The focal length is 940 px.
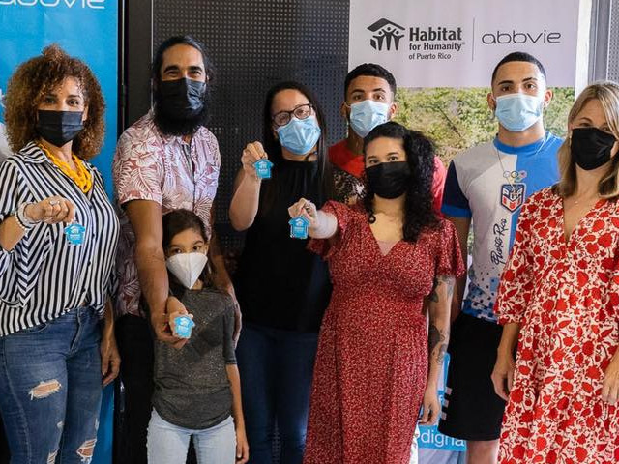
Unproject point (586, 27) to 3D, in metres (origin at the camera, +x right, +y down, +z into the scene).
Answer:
(1.22, -0.91, 4.35)

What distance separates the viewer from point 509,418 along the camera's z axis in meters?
2.93

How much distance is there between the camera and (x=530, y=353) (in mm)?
2901

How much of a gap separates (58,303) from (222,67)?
167 cm

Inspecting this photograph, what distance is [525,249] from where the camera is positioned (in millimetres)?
2984

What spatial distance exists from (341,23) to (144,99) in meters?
0.94

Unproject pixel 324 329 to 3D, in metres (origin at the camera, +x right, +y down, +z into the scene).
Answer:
(0.05, 0.32, 3.15)

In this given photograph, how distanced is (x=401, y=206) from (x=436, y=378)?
59 centimetres

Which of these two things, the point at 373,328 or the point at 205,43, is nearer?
the point at 373,328

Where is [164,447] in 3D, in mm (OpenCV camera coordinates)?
(-477, 712, 3091)

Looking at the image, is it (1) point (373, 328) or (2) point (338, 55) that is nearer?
(1) point (373, 328)

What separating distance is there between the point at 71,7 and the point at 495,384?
2190 millimetres

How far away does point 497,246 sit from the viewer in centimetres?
338

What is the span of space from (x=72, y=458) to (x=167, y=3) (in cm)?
197

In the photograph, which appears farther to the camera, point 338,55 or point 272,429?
point 338,55

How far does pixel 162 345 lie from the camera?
122 inches

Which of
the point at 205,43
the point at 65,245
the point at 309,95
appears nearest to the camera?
the point at 65,245

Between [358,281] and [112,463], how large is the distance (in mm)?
1634

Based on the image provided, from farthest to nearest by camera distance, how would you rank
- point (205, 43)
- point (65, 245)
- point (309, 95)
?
point (205, 43) > point (309, 95) > point (65, 245)

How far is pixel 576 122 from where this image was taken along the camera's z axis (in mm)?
2891

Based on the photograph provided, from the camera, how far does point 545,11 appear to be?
4.28 m

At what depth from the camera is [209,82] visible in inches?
128

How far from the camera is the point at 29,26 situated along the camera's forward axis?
146 inches
